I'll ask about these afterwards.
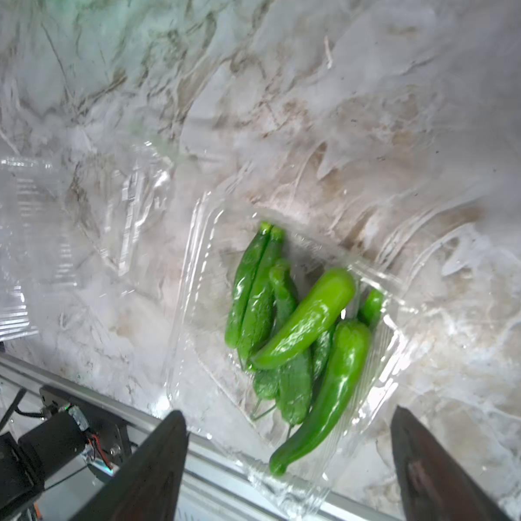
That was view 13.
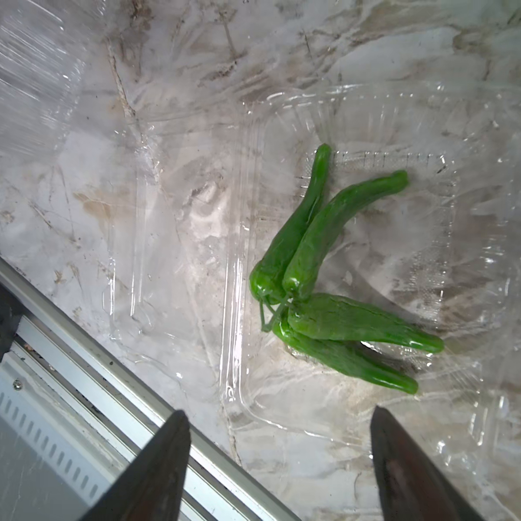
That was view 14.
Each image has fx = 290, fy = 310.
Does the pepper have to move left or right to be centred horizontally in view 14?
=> left
